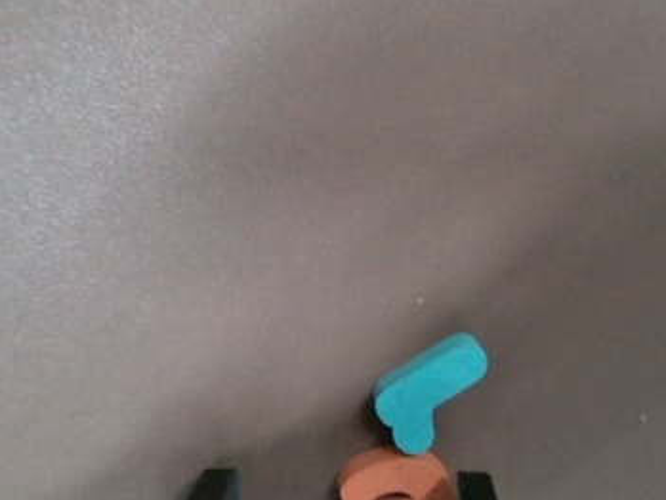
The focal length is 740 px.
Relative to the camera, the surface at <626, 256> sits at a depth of 158mm.
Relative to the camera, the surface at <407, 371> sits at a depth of 156mm.
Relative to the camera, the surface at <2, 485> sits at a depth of 165mm.
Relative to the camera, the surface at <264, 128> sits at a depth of 153mm.
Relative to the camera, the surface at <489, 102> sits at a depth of 152mm.
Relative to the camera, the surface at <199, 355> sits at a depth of 161mm.
